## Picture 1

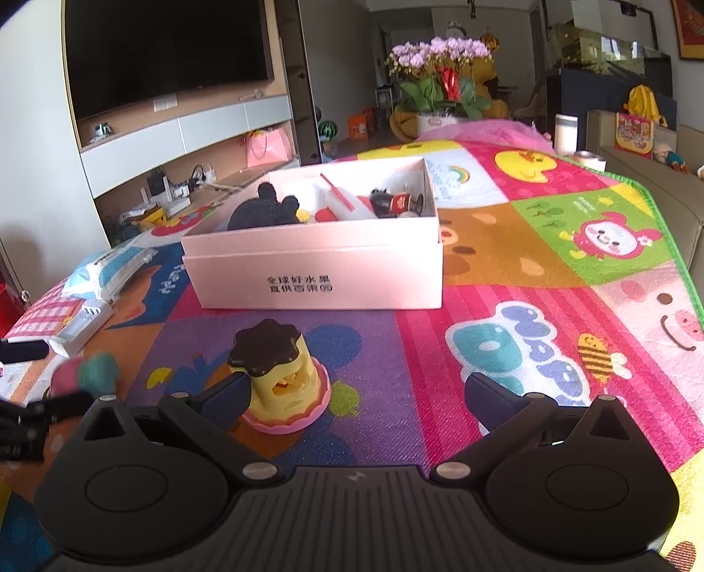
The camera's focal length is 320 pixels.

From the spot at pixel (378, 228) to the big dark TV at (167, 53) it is 183 cm.
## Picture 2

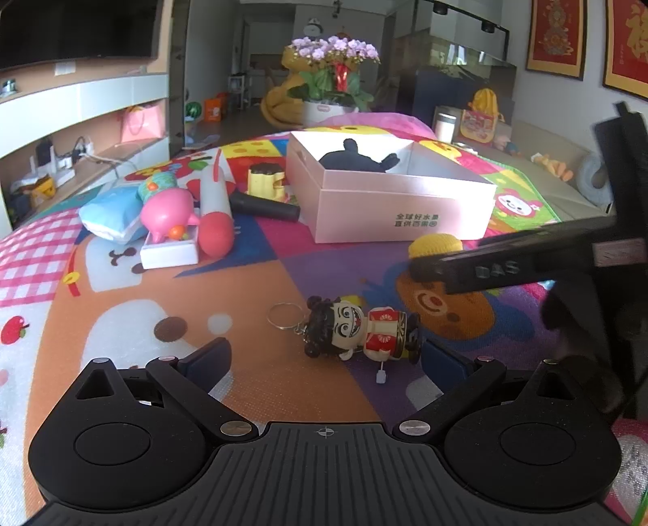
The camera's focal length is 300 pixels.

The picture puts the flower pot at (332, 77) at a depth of 115 cm.
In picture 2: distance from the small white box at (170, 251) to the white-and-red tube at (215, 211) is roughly 6 cm
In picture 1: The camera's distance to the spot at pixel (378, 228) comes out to 20 cm.
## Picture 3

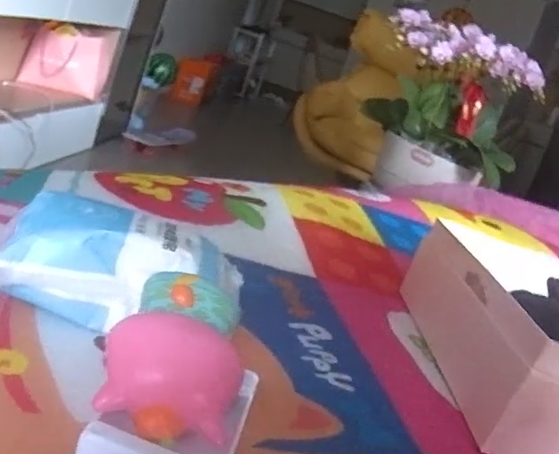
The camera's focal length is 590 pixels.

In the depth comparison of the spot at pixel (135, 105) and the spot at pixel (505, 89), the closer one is the spot at pixel (505, 89).
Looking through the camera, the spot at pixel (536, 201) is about 255 cm away.
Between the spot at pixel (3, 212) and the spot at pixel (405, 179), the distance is 112 cm.
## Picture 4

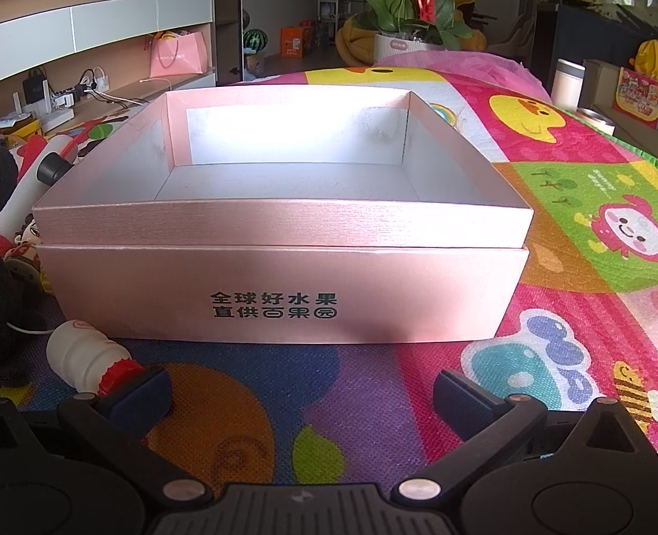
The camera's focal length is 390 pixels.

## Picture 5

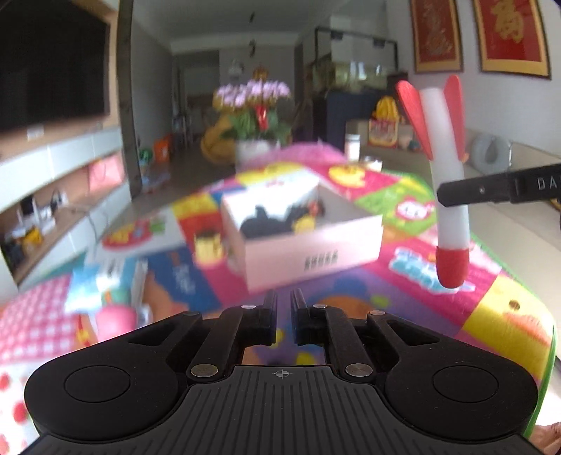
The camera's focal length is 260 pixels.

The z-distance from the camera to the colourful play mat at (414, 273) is 34 cm.
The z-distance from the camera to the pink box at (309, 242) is 32 cm.
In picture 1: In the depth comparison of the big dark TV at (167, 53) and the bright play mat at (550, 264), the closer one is the bright play mat.
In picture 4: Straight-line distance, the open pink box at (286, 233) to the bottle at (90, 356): 9 cm.
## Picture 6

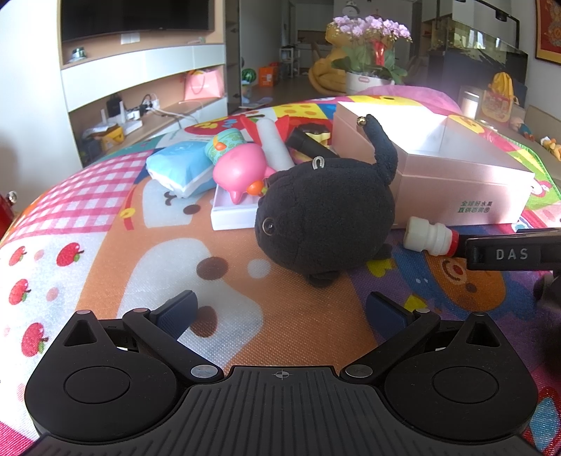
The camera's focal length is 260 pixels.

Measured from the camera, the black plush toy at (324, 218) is 14 cm away.
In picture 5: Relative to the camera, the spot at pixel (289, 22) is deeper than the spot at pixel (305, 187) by 339 cm.
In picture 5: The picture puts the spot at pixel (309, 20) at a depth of 373 cm.
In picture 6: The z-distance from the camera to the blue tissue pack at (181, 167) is 23 cm.
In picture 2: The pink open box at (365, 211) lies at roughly 26 cm from the camera.
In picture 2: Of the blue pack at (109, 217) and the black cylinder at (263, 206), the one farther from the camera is the black cylinder.
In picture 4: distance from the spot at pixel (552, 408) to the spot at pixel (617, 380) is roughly 7 cm
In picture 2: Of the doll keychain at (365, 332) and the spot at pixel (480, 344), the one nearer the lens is the doll keychain at (365, 332).
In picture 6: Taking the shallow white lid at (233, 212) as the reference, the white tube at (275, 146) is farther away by 6 cm.
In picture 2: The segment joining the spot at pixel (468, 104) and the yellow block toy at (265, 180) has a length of 239 cm.
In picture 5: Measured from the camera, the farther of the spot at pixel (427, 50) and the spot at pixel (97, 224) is the spot at pixel (427, 50).
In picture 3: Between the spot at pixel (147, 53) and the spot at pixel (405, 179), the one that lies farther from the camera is the spot at pixel (147, 53).
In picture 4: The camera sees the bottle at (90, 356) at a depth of 13 cm.
